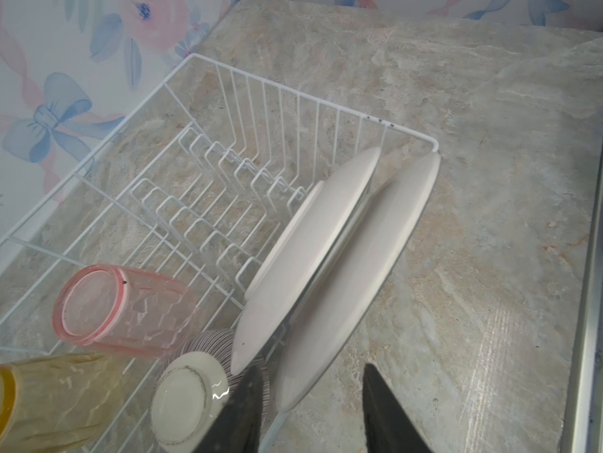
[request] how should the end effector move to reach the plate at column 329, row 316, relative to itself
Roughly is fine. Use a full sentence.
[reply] The TCP reaches the plate at column 329, row 316 after a tool-frame translation of 9 mm to the right, 1 mm up and 29 mm forward.
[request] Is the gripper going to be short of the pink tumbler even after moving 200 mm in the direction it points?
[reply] No.
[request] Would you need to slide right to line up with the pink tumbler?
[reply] No.
